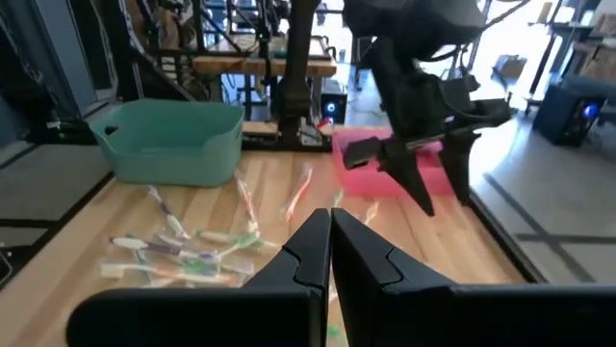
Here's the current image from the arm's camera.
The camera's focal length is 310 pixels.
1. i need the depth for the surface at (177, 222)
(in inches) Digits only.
20.5
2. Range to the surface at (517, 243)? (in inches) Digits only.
19.9
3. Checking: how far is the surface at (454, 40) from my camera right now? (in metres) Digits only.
0.292
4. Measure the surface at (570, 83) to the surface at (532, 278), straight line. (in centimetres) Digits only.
346.7
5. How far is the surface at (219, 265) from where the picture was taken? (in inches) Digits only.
17.7
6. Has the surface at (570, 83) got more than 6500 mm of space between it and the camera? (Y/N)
N
